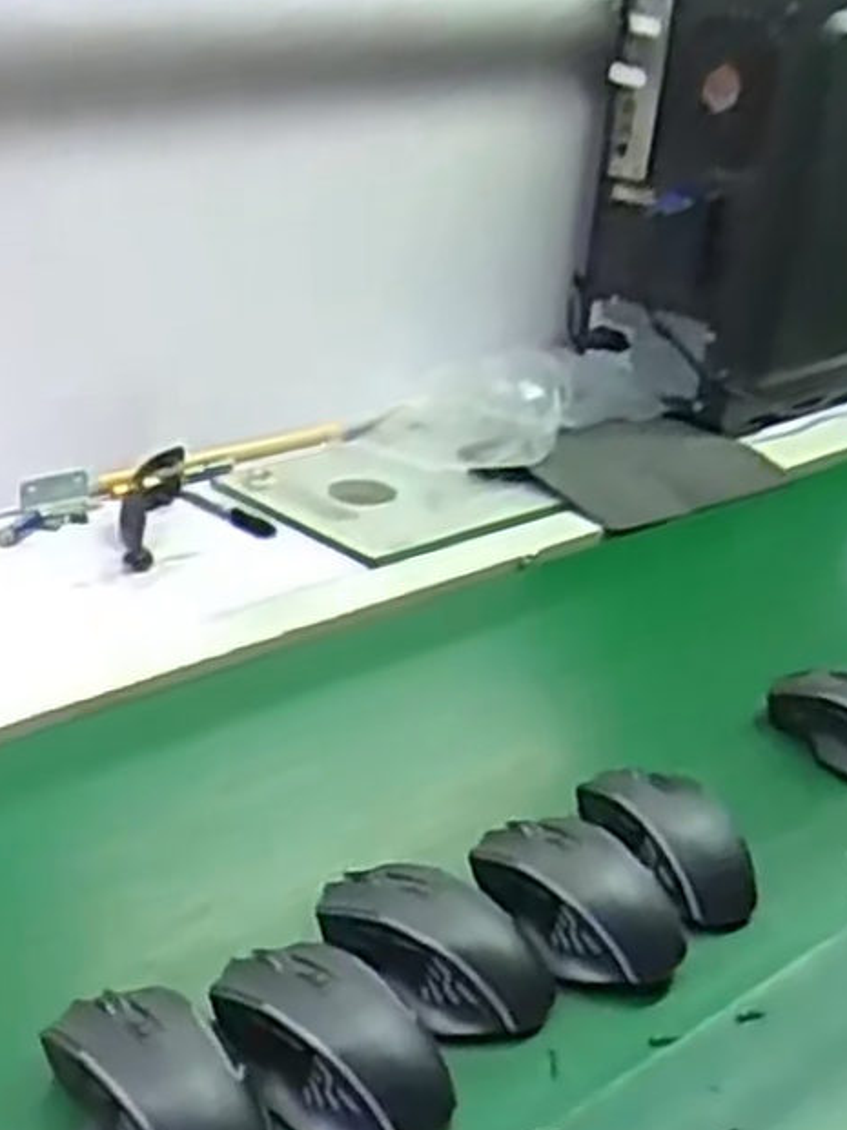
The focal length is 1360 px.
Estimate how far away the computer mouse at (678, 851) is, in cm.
70.0
